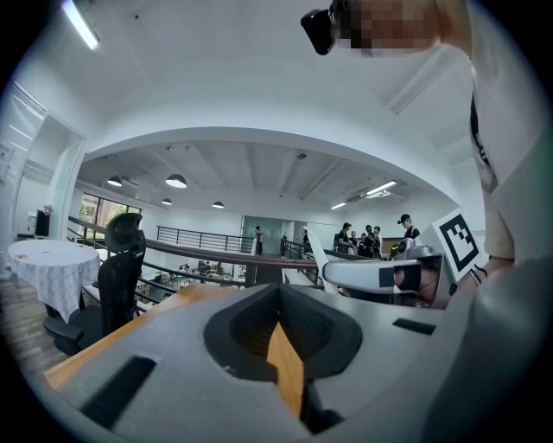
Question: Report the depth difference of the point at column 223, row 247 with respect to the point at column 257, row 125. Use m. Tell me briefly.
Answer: Approximately 5.71m.

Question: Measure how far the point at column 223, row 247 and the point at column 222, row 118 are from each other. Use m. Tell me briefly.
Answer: Somewhere around 6.69m.

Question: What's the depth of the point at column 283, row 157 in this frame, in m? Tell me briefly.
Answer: That's 3.95m.

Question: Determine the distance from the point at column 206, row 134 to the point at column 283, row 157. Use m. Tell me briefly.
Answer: 3.18m

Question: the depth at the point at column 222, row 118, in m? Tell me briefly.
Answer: I'd say 1.09m.

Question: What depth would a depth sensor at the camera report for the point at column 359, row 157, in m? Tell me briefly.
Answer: I'd say 1.29m.

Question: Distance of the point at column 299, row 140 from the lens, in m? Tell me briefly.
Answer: It's roughly 1.20m from the lens.

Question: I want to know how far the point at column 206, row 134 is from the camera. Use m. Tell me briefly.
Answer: Looks like 1.15m.

